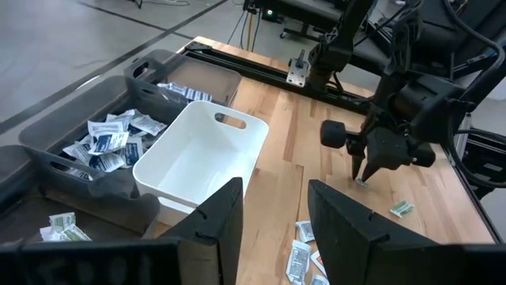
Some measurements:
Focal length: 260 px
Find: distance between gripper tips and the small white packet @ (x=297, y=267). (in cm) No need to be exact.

The separation between the fingertips and the small white packet @ (x=297, y=267) measures 27 centimeters.

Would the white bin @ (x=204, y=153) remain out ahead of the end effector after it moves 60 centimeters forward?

no

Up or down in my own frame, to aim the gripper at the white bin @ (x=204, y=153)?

In the gripper frame, the vertical direction toward the white bin @ (x=204, y=153) is down.

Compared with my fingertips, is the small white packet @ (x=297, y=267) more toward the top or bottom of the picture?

The small white packet @ (x=297, y=267) is closer to the bottom edge than the fingertips.

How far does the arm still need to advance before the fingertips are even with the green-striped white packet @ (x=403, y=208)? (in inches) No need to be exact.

In the gripper's forward direction, the gap from the tips to the green-striped white packet @ (x=403, y=208) measures 12 inches.

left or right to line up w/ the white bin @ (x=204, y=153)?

Compared with the jaws, the white bin @ (x=204, y=153) is off to the left.

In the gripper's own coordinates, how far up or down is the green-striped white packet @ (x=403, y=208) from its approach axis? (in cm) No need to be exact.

For the arm to point straight at the green-striped white packet @ (x=403, y=208), its up/down shift in the gripper frame is 21 centimeters down.

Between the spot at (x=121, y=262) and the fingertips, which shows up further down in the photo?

In the photo, the spot at (x=121, y=262) appears further down.

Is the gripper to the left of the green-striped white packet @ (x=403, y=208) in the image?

yes

